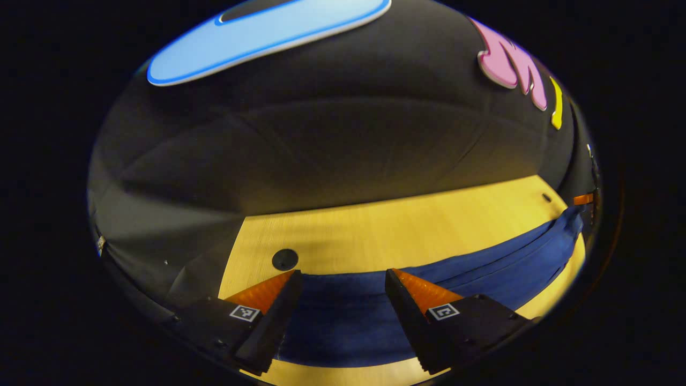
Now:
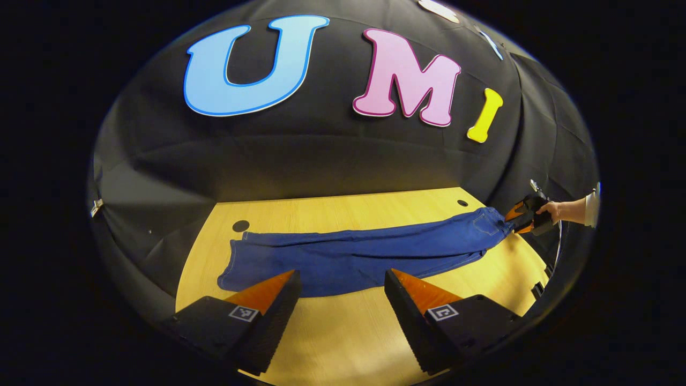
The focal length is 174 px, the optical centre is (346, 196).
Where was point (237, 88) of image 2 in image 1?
[232, 25]
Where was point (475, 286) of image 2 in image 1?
out of view
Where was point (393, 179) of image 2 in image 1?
[492, 173]
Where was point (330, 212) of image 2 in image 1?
[423, 228]
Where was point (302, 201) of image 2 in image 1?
[374, 210]
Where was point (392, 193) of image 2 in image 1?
[484, 189]
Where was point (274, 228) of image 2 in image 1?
[340, 263]
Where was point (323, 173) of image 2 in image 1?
[417, 169]
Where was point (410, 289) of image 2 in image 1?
on the gripper
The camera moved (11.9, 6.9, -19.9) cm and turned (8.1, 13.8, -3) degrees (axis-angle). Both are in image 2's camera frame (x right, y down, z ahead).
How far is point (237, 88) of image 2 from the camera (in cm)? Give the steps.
Same point in image 1: (232, 25)
Lens distortion: too large to triangulate
Estimated depth ≈ 24.0 cm
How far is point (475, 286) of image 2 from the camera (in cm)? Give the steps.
Same point in image 1: out of view, so can't triangulate
Estimated depth ≈ 28.5 cm
